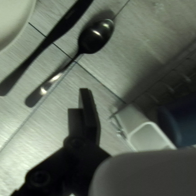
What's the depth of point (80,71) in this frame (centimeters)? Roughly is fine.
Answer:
approximately 40 cm
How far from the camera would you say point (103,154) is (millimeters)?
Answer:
approximately 103 mm
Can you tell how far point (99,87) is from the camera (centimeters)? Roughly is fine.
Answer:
approximately 41 cm
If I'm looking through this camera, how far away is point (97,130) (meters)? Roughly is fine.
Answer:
approximately 0.12 m
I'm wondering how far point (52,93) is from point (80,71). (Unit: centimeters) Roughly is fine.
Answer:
approximately 6 cm
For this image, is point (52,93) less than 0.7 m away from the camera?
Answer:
yep
